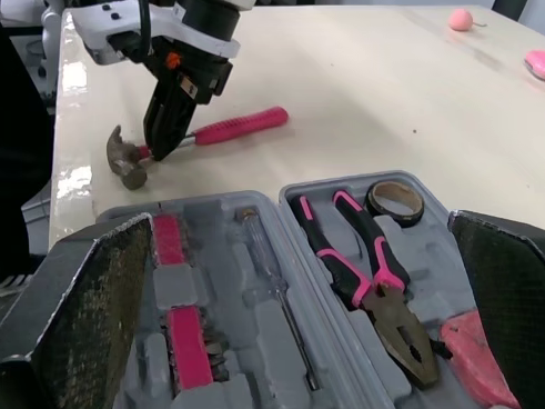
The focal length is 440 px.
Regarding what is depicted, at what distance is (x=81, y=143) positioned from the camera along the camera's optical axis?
1.268ft

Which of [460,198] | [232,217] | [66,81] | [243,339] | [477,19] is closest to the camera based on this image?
[243,339]

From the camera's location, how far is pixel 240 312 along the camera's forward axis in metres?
0.253

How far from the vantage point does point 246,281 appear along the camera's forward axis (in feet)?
0.879

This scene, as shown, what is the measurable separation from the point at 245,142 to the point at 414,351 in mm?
242

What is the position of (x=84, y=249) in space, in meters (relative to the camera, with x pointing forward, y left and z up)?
(0.069, 0.030, -0.007)

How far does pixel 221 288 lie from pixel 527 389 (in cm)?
20.5

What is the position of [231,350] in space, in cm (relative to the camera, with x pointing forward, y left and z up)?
(23.1, 2.2, -7.7)

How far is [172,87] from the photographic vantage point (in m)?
0.318

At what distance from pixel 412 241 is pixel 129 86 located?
1.138 ft

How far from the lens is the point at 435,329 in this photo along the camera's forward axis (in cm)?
25.8

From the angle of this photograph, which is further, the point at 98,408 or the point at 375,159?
the point at 375,159

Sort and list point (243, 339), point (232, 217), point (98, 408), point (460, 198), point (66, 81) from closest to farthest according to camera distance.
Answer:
1. point (98, 408)
2. point (243, 339)
3. point (232, 217)
4. point (460, 198)
5. point (66, 81)

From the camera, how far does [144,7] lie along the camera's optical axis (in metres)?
0.272

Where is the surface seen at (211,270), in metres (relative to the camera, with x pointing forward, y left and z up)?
(0.273, 0.039, -0.041)

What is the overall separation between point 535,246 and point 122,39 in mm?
273

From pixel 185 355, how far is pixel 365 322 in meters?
0.100

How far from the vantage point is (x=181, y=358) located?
0.710ft

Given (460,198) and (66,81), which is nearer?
(460,198)

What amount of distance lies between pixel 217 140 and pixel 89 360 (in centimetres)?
34.0

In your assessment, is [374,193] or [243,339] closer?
[243,339]

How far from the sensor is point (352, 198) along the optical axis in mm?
323

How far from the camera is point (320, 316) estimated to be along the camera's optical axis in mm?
240
